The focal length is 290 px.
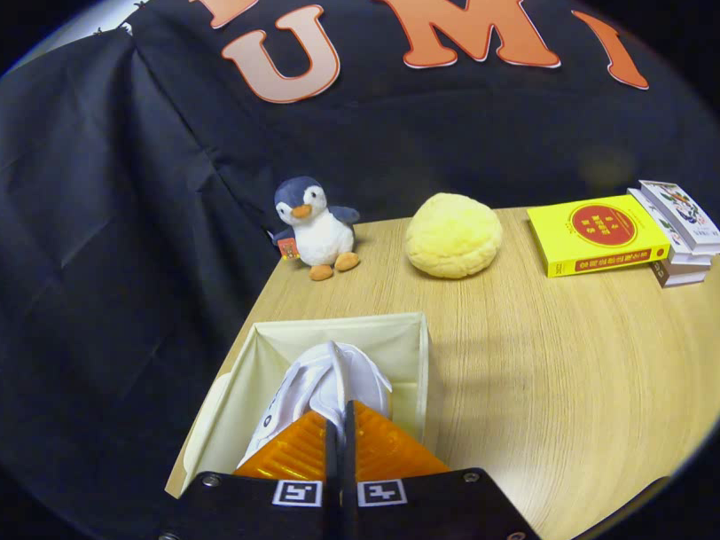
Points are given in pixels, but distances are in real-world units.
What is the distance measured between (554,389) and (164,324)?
0.905 m

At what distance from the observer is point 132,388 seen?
54.5cm

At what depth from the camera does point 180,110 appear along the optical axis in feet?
2.095

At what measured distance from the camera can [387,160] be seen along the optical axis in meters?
0.671

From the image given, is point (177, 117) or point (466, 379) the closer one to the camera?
point (466, 379)

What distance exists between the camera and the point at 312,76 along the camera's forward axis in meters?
0.541

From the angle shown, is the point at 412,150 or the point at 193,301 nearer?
the point at 412,150

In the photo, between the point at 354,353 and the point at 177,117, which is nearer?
the point at 354,353

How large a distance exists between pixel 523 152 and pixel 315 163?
530mm

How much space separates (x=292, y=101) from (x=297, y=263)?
1.579 feet

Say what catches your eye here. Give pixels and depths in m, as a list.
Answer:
- penguin toy (316, 224): 0.543 m
- worktop (560, 397): 0.260 m
- yellow plush ball (452, 236): 0.423 m
- white shoe (330, 379): 0.150 m

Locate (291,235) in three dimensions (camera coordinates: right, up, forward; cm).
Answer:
(-13.6, 8.0, 56.8)

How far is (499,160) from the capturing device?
56.8cm

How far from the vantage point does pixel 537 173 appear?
549 mm

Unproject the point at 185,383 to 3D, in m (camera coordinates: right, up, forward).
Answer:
(-0.523, -0.390, 0.702)

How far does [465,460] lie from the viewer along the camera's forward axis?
24.3 cm

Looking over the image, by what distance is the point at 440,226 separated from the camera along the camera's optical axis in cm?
43.3

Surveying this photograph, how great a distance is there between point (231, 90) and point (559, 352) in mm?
974
